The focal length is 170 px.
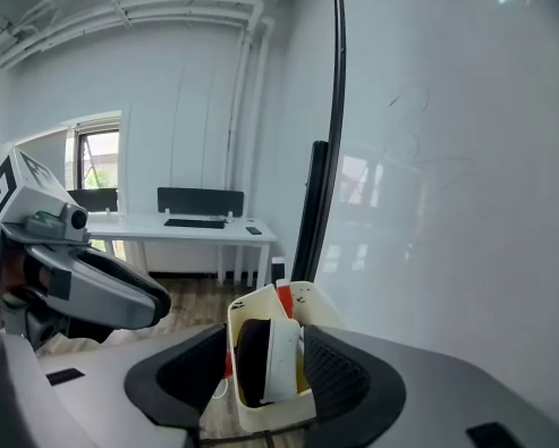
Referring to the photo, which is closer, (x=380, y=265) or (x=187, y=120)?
(x=380, y=265)

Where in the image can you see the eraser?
(272, 356)

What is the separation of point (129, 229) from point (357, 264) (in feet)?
4.493

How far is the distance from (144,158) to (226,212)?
38.41 inches

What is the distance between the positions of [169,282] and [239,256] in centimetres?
84.0

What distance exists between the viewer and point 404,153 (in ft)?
0.324

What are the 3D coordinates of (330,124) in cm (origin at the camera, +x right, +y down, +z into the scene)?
(5.8, -11.3, 17.9)

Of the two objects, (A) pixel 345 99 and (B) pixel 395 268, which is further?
(A) pixel 345 99

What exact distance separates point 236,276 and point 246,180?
1.058 m

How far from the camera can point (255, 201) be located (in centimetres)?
174.4

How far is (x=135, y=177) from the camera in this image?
4.311 feet

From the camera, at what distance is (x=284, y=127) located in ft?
4.708

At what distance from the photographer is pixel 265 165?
66.61 inches

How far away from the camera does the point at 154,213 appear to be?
4.562ft

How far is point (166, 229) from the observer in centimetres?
104.1

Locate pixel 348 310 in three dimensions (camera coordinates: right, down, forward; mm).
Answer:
(64, 76, 138)

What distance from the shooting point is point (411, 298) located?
86mm

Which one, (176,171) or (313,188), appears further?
(176,171)
